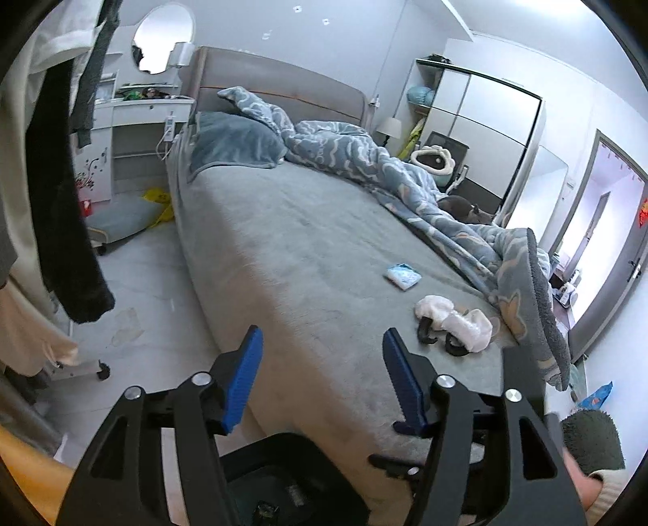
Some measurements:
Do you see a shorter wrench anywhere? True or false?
false

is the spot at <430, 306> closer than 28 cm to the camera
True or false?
false

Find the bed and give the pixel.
<304, 243>

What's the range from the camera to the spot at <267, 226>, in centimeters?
approximately 53.1 cm

